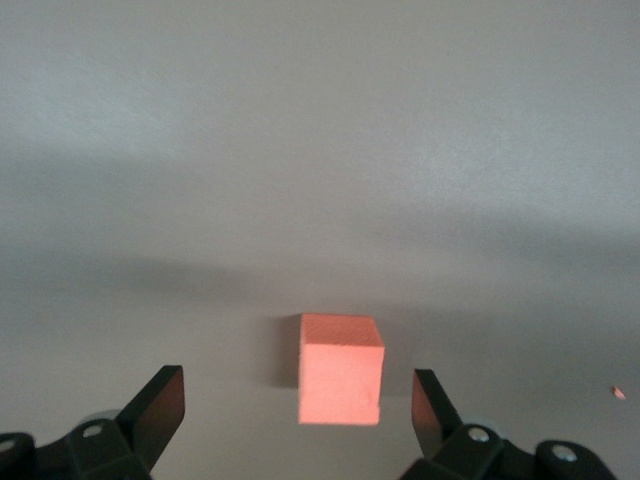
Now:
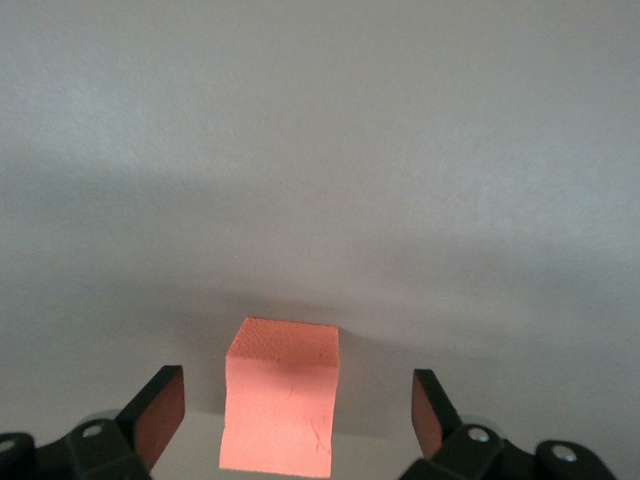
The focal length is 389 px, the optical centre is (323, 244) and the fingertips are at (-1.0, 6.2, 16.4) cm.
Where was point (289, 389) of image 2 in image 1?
[348, 365]
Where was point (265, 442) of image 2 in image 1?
[331, 402]
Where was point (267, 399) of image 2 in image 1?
[333, 372]
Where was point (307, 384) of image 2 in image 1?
[360, 360]
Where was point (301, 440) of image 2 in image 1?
[357, 399]
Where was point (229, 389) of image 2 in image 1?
[301, 366]
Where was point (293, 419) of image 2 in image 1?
[350, 385]
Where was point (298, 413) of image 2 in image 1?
[354, 381]
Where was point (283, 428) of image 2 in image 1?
[343, 392]
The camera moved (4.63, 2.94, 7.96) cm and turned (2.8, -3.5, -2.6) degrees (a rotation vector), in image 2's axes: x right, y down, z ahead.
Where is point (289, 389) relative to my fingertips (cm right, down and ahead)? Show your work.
In image 1: (348, 365)
Lens distortion: small
Without the rotation = (348, 365) rotated by (-2.8, 3.5, 2.6) degrees = (367, 388)
Shift in x = 367 − 289 = 78 px
Pixels from centre = 367 − 323 = 44 px
Depth = (focal length × move right − pixels from centre × move ahead) ÷ shift = (389 × 4.63 − 44 × 7.96) ÷ 78 = (1801.07 − 350.24) ÷ 78 = 1450.83 ÷ 78 = 18.6 cm
Right of the camera = (x − centre x) × depth ÷ focal length = (289 − 323) × 18.6 ÷ 389 = -1.6 cm
Down from the camera = (y − centre y) × depth ÷ focal length = (389 − 244) × 18.6 ÷ 389 = 6.9 cm
From the fingertips = (right, down, depth) − fingertips = (-1.6, 6.9, 18.6) − (-1.0, 6.2, 16.4) = (-0.6, 0.7, 2.2) cm
Is that point where the fingertips would close? no
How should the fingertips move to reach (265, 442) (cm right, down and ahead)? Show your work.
In image 1: (331, 402)
Lens distortion: small
Without the rotation = (331, 402) rotated by (-2.8, 3.5, 2.6) degrees = (347, 426)
Shift in x = 347 − 265 = 82 px
Pixels from centre = 347 − 323 = 24 px
Depth = (focal length × move right − pixels from centre × move ahead) ÷ shift = (389 × 4.63 − 24 × 7.96) ÷ 82 = (1801.07 − 191.04) ÷ 82 = 1610.03 ÷ 82 = 19.6 cm
Right of the camera = (x − centre x) × depth ÷ focal length = (265 − 323) × 19.6 ÷ 389 = -2.9 cm
Down from the camera = (y − centre y) × depth ÷ focal length = (442 − 244) × 19.6 ÷ 389 = 10.0 cm
From the fingertips = (right, down, depth) − fingertips = (-2.9, 10.0, 19.6) − (-1.0, 6.2, 16.4) = (-1.9, 3.8, 3.2) cm
Is that point where the fingertips would close? no
